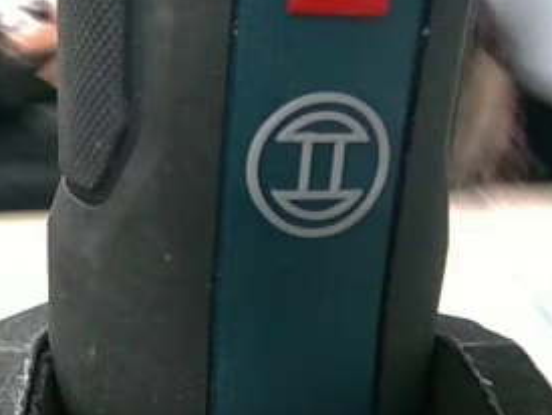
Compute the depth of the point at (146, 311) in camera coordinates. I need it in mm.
Around 64 millimeters.
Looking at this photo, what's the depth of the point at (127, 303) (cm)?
Around 6.5 centimeters.
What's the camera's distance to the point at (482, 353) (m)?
Around 0.076 meters.
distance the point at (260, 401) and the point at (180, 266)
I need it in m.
Around 0.014 meters.
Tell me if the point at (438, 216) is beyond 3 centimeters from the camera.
Yes.
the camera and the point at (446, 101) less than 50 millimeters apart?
No.
